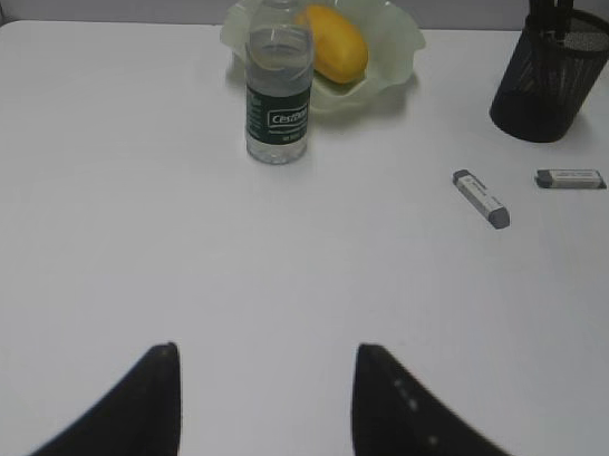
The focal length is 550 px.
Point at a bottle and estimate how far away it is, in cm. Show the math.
Position in the image: (279, 47)
Opposite edges: (247, 76), (311, 76)
Size in pixels = 311 − 247 = 64 px
Physical size ≈ 5.5 cm
Depth = focal length × physical size / size in pixels = 550 × 5.5 / 64 = 47.3 cm
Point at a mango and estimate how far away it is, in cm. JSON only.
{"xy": [340, 47], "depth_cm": 57.2}
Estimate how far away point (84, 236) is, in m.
0.453
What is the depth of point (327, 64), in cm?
58.0
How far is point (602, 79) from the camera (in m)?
0.630
